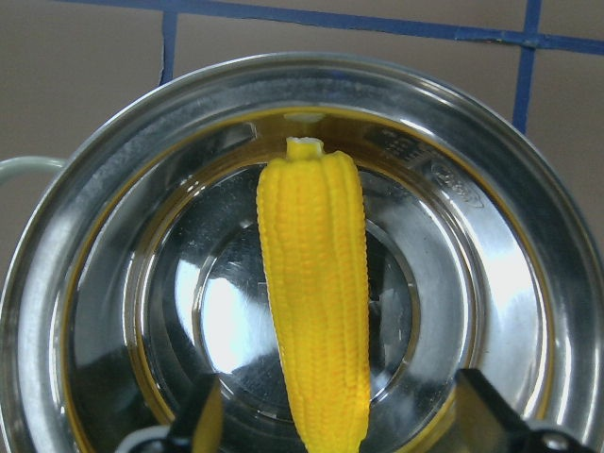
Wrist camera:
From the camera's viewpoint, the farther of the surface at x=528, y=236 and the surface at x=381, y=354 is the surface at x=381, y=354.
The surface at x=545, y=236 and the surface at x=372, y=364 sit about 13.0 centimetres from each other.
The camera depth at the surface at x=372, y=364 is 26.6 centimetres.
Looking at the surface at x=114, y=40 and the surface at x=545, y=236, the camera sits closer to the surface at x=545, y=236.
Going straight from the surface at x=427, y=22 to the surface at x=409, y=303 covers 18.6 centimetres.
Relative to the camera, the surface at x=427, y=22 sits at a depth of 29.3 centimetres.
The estimated depth of the surface at x=409, y=303 from the camera is 26.6 centimetres.
